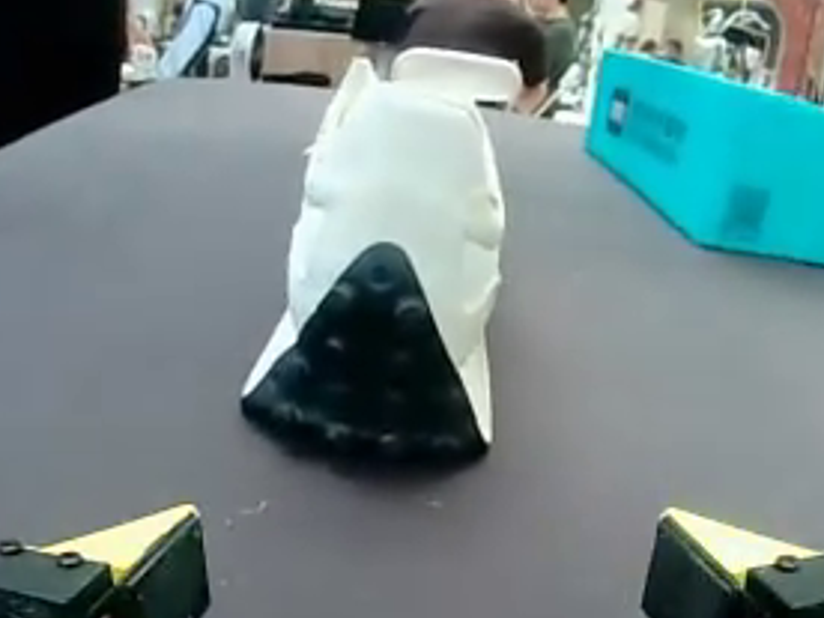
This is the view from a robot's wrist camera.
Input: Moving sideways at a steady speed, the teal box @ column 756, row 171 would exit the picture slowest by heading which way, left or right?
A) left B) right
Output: A
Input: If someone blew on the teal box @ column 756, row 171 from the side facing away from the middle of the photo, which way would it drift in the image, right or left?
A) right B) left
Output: B
